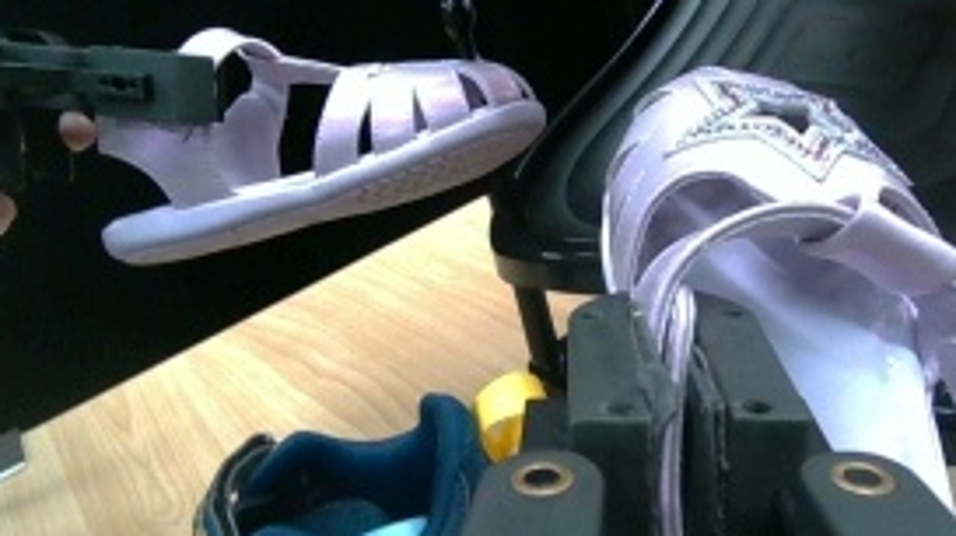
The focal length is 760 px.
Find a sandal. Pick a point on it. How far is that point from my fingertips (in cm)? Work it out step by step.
Where the fingertips would meet: pixel (649, 354), depth ≈ 11.2 cm
Sandal: pixel (428, 124), depth ≈ 26.4 cm
Forward = object depth − fingertip depth = 26.4 − 11.2 = 15.2 cm
Right of the fingertips ≈ -6.5 cm
Down from the fingertips ≈ -7.1 cm
Straight-line distance = √(forward² + right² + down²) = √(15.2² + (-6.5)² + (-7.1)²) = 18.0 cm
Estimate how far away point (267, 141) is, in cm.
31.1
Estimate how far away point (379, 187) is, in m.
0.270
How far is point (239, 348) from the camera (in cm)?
53.6
